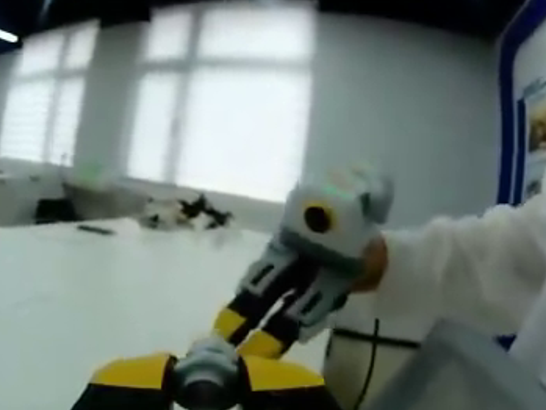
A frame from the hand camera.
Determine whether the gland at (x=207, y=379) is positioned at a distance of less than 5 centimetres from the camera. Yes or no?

No.

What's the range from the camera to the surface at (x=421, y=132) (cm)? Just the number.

234.3

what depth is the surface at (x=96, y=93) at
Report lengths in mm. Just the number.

2797

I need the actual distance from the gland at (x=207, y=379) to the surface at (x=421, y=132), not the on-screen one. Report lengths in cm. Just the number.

261.5

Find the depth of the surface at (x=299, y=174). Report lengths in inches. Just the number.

99.3

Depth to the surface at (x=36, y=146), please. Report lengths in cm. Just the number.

294.0

